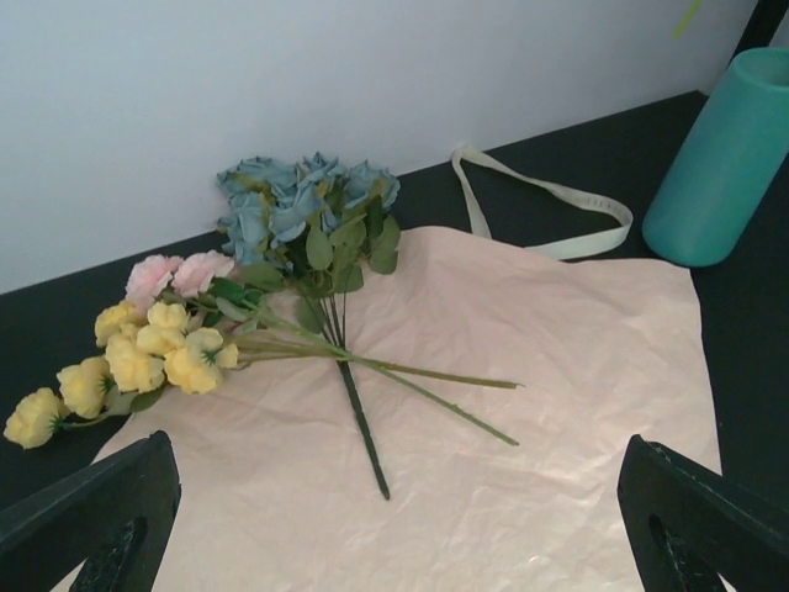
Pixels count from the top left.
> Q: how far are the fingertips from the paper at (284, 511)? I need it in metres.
0.367
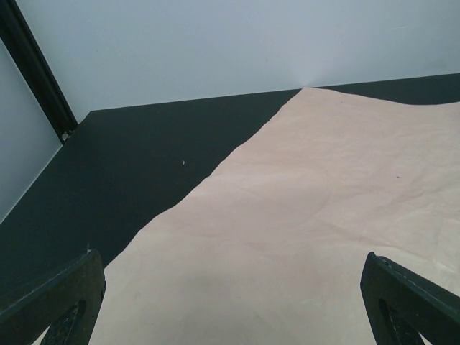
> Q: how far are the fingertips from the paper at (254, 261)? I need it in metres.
0.138
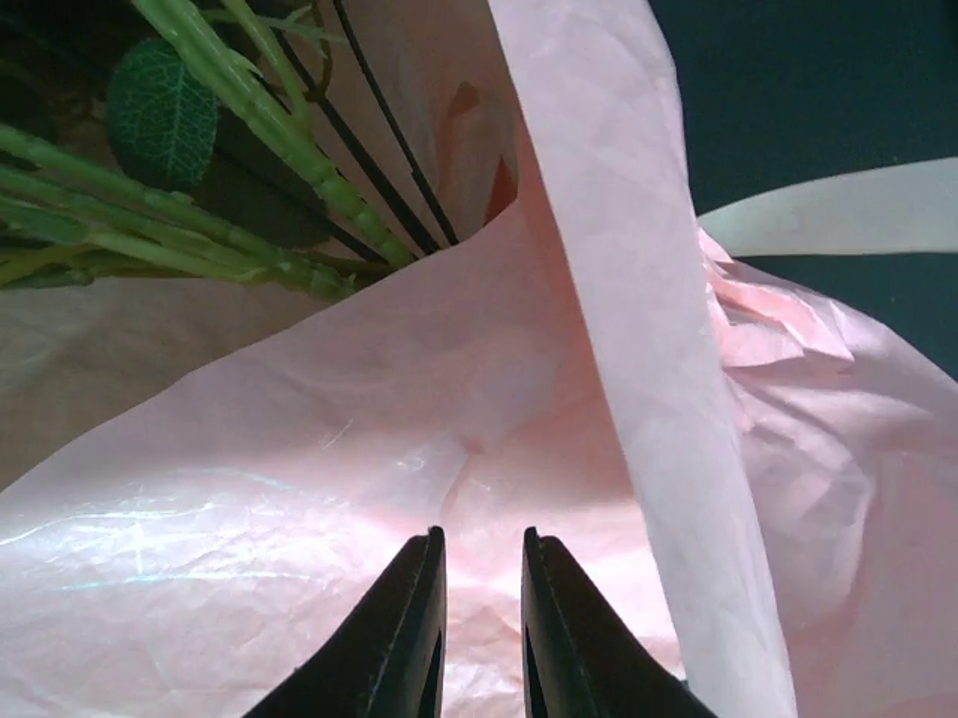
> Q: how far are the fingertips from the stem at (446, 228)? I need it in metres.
0.122
